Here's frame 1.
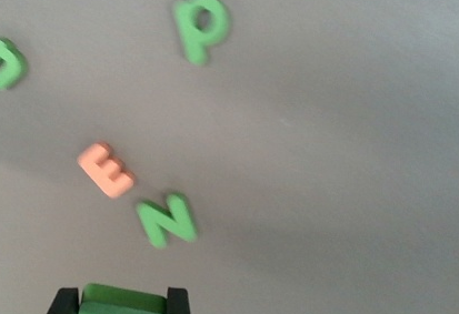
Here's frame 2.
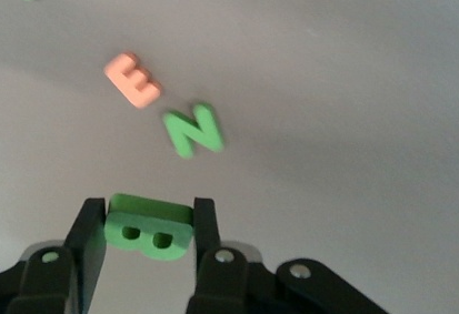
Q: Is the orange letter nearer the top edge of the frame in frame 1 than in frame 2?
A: no
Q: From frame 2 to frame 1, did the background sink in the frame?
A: yes
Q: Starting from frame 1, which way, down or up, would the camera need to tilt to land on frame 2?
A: down
